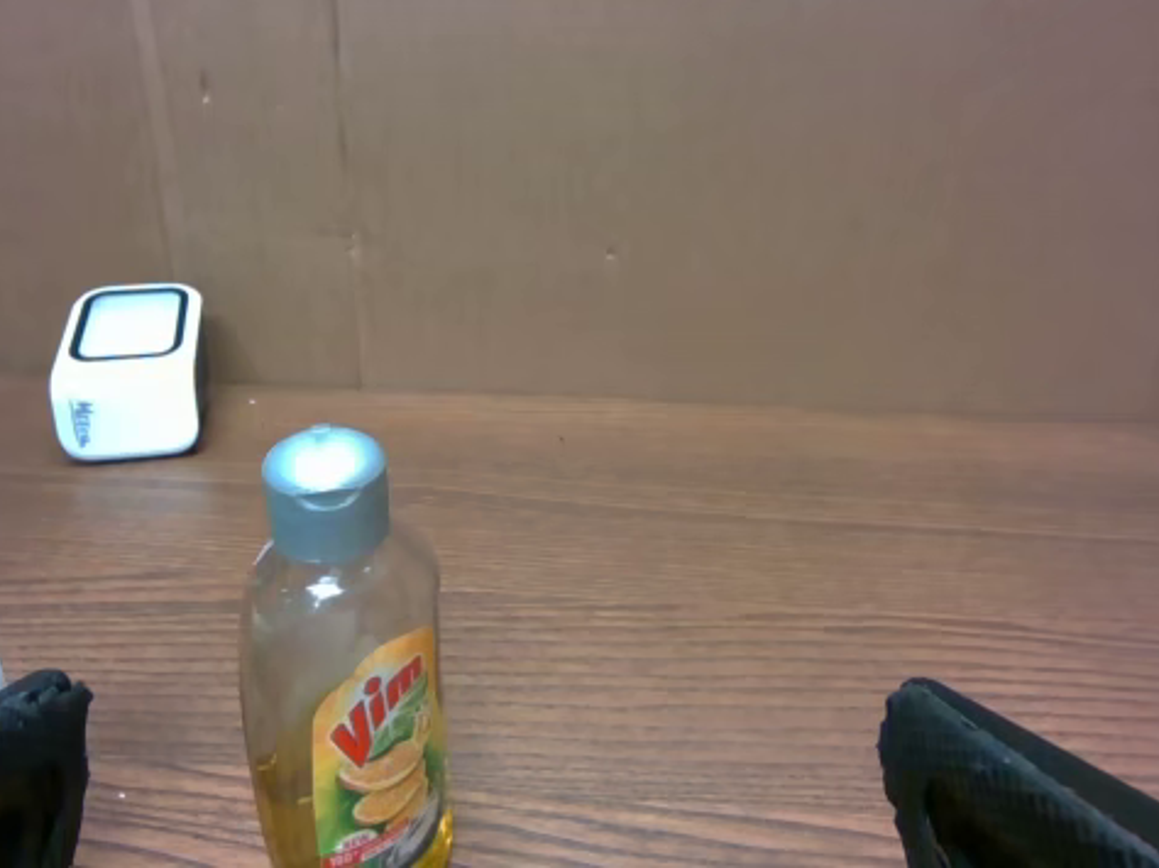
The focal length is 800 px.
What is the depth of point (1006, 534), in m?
0.460
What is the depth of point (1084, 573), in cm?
42.7
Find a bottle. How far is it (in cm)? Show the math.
Location: (341, 658)
Edges: (243, 653), (436, 643)
Size in pixels = sqrt((436 - 243)^2 + (653 - 643)^2) = 193 px
Physical size: about 5.2 cm
Depth = focal length * physical size / size in pixels = 800 * 5.2 / 193 = 21.6 cm
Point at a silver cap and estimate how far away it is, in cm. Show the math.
Location: (323, 468)
Edges: (325, 426), (325, 563)
Size in pixels = 563 - 426 = 137 px
Physical size: about 3.4 cm
Depth = focal length * physical size / size in pixels = 800 * 3.4 / 137 = 19.9 cm
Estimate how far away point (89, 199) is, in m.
0.605
